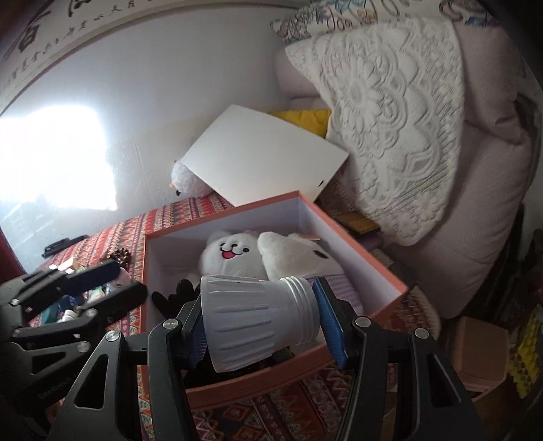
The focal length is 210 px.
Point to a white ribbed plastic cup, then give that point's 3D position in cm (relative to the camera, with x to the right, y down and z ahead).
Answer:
[251,322], at (-0.7, 4.3, 9.1)

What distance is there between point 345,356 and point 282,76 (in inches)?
34.44

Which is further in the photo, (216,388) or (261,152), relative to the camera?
(261,152)

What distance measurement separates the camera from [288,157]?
0.565m

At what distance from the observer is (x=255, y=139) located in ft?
2.040

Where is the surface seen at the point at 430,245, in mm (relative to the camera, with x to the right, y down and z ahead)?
(357, 31, 353)

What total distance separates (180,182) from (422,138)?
30.21 inches

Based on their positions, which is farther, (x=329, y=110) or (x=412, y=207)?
(x=329, y=110)

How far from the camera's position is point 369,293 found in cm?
28.6

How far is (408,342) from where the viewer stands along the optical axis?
0.061 meters

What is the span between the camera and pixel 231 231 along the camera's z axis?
0.425 meters

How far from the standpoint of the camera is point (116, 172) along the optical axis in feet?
2.184

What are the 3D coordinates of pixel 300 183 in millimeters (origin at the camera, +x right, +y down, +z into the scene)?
(88, -126, 534)

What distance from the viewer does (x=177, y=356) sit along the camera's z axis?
62mm

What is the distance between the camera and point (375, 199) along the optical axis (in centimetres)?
46.4

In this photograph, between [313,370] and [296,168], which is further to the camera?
[296,168]

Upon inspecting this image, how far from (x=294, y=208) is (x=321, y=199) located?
0.215 meters

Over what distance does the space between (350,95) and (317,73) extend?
13.7cm
